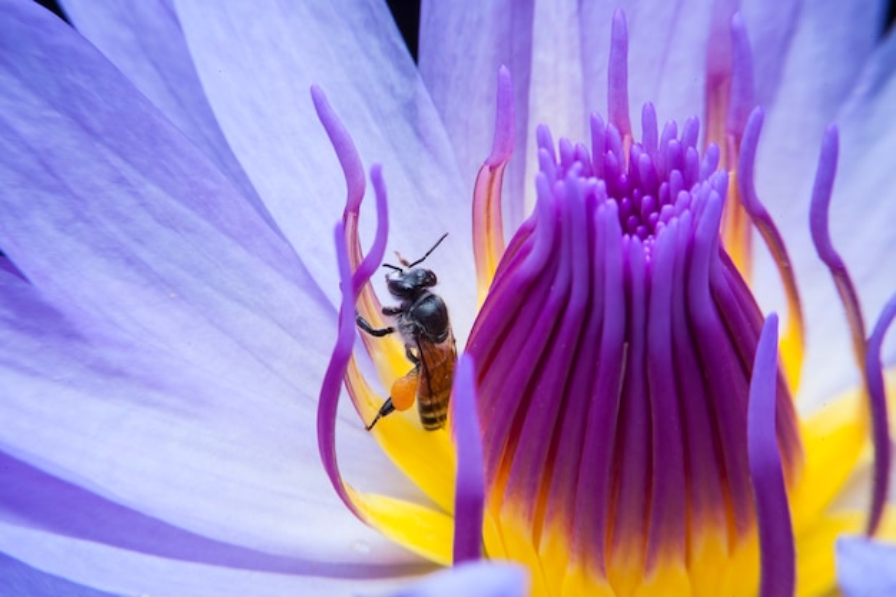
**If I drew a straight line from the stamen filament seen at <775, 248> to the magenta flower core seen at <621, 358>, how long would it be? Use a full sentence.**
The distance separating the stamen filament seen at <775, 248> and the magenta flower core seen at <621, 358> is roughly 14 millimetres.

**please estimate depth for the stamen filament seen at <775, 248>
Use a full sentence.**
The z-distance from the camera to the stamen filament seen at <775, 248> is 115 millimetres.

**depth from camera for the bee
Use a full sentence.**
Seen from the camera, the bee lies at a depth of 114 millimetres.

